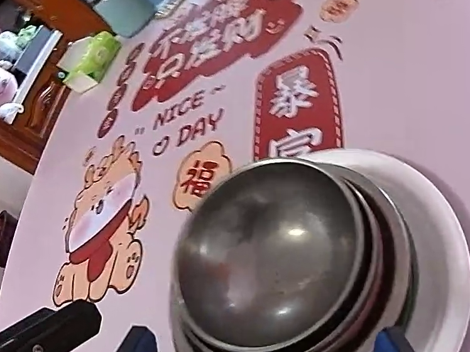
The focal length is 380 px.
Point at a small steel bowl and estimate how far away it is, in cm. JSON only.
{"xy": [271, 253], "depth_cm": 19.9}
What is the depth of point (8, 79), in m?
1.400
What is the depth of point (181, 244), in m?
0.228
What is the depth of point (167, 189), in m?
0.436
